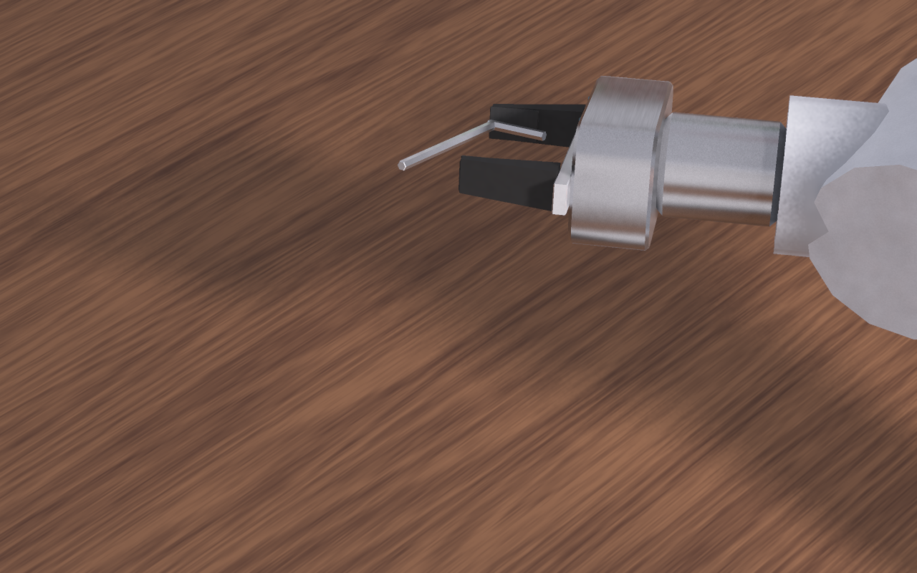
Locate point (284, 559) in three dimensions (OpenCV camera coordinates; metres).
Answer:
(-0.087, 0.137, 0.975)

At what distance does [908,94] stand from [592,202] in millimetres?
144

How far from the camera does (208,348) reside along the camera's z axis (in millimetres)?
1091

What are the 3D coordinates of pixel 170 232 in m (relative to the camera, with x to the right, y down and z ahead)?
(-0.173, -0.033, 1.166)

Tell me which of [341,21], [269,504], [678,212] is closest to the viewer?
[678,212]

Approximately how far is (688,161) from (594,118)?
0.149 feet

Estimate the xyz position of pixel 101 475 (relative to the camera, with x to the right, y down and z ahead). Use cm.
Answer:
(-18.8, 9.9, 102.0)

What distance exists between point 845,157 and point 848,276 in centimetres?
5.3

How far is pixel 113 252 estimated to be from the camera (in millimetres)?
1153

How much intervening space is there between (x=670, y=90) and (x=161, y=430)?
0.35 meters

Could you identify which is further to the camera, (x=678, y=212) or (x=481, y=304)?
(x=481, y=304)

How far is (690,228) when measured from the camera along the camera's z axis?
1.16 metres

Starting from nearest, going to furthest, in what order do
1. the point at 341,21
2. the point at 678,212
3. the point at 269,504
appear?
the point at 678,212 → the point at 269,504 → the point at 341,21

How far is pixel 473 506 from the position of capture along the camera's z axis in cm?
100.0

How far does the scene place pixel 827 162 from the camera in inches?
31.89

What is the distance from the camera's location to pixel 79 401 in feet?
3.48

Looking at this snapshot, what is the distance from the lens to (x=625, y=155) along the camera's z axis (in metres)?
0.80

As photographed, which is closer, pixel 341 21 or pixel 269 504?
pixel 269 504

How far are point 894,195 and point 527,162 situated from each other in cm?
15.2

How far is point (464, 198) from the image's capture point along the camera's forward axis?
1187 millimetres

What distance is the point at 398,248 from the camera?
1153mm

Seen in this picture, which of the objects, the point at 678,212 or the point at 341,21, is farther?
the point at 341,21

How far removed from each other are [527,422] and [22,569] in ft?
0.90
